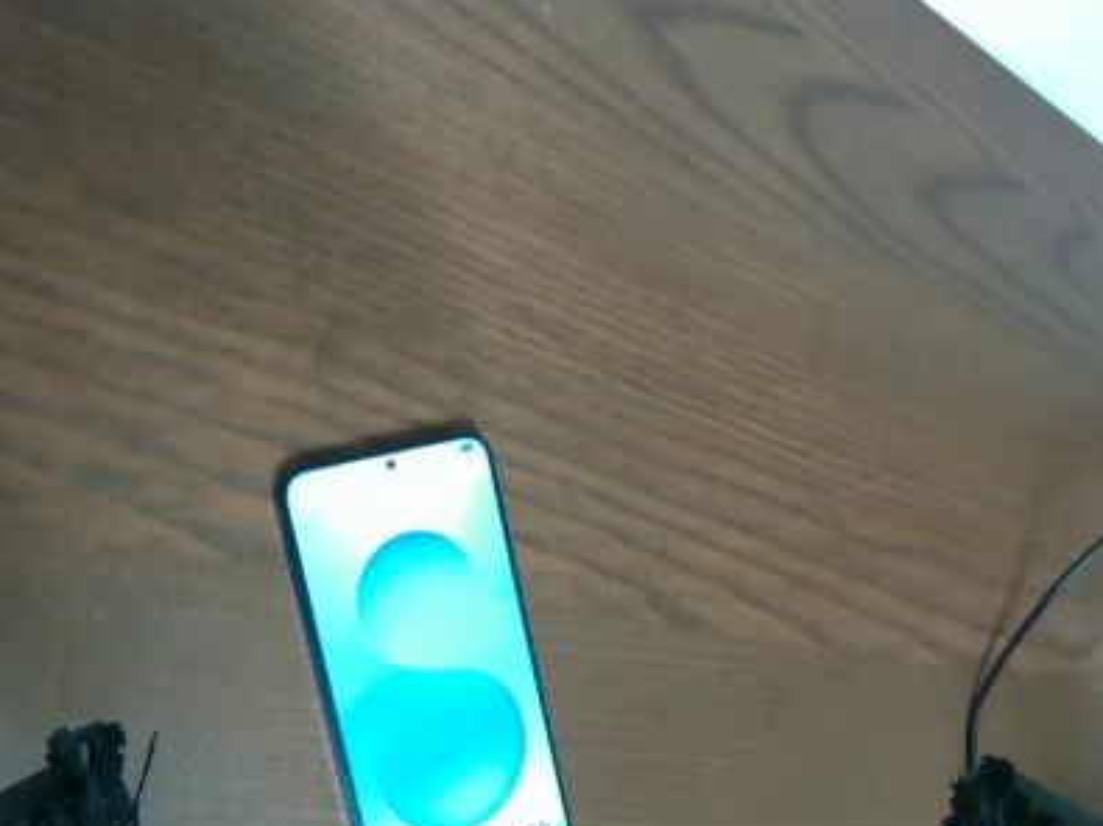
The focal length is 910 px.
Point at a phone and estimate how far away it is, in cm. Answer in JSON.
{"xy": [395, 520], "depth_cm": 29.3}
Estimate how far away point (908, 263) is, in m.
0.47
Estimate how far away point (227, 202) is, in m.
0.28
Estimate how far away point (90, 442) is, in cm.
25.3
